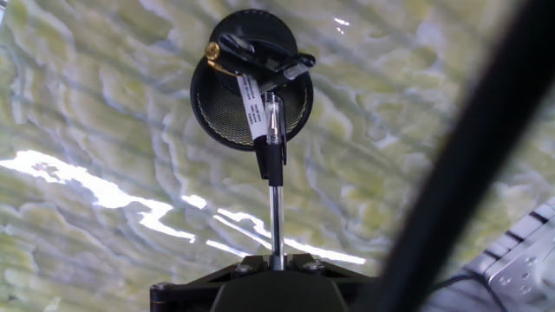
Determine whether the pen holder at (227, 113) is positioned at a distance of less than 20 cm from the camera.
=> No
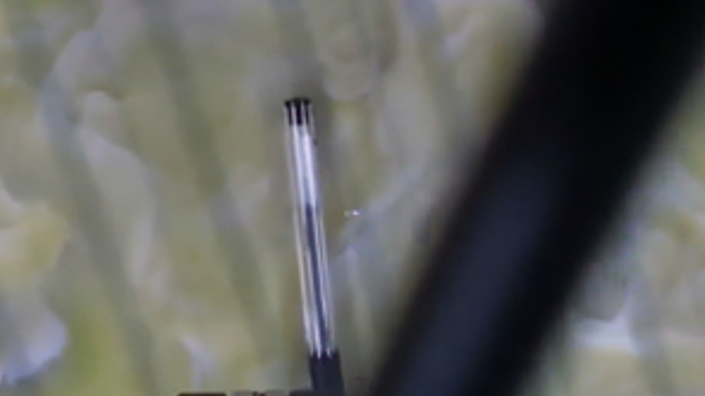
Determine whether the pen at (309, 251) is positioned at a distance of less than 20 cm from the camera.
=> No
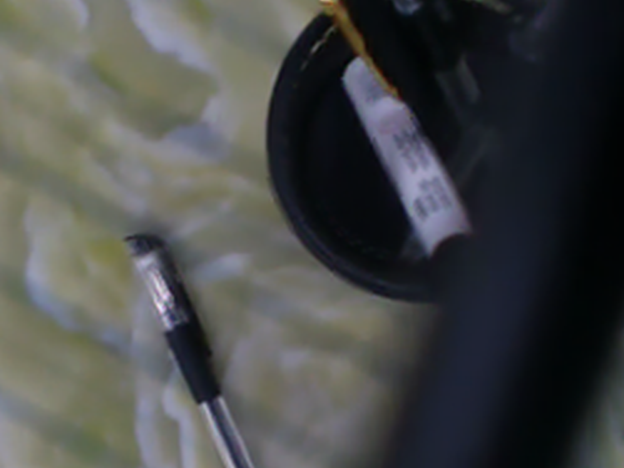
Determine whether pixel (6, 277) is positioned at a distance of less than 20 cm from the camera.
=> No
